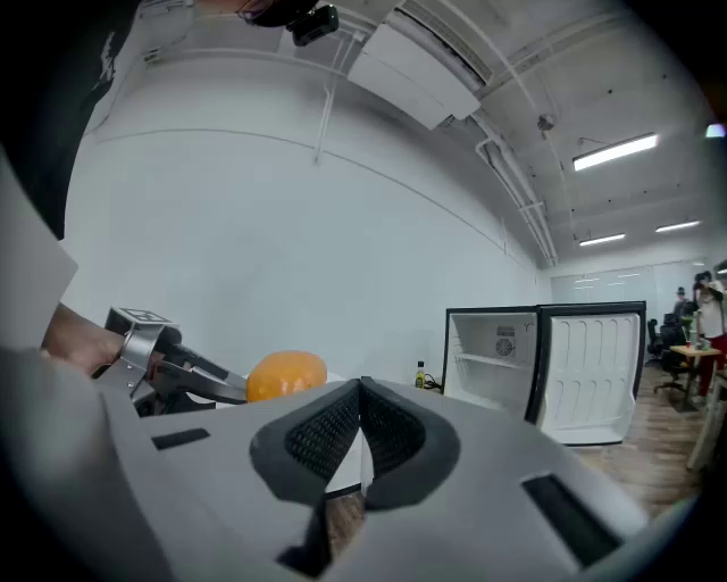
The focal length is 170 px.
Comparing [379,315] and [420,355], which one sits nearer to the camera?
[379,315]

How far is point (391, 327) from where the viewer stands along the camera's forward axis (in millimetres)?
902

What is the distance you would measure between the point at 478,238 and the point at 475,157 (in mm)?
1295

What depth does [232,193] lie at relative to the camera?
571mm

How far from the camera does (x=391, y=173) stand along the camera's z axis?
3.314 feet

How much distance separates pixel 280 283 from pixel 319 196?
0.469 m

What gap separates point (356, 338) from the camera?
0.803 m

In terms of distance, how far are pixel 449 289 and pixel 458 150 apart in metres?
1.851

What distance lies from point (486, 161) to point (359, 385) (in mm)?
2090

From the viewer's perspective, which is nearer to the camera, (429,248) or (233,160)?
(233,160)

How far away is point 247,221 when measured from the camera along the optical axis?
602 mm

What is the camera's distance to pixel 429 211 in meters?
1.158

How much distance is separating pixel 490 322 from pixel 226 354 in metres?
1.134

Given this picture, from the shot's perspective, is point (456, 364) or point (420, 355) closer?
point (456, 364)

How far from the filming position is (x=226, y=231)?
0.561m

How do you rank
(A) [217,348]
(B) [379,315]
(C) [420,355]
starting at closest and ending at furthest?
(A) [217,348] → (B) [379,315] → (C) [420,355]

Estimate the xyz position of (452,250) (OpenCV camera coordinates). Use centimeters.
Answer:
(69.6, -32.3, 123.9)

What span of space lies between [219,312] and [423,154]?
5.910 ft

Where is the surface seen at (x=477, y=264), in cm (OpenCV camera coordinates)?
(106.7, -25.9, 142.9)

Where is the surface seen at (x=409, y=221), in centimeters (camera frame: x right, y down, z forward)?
(29.5, -45.7, 104.3)

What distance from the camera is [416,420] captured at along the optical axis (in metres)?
0.063

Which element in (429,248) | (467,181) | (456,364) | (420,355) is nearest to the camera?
(456,364)

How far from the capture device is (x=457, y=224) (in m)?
1.324
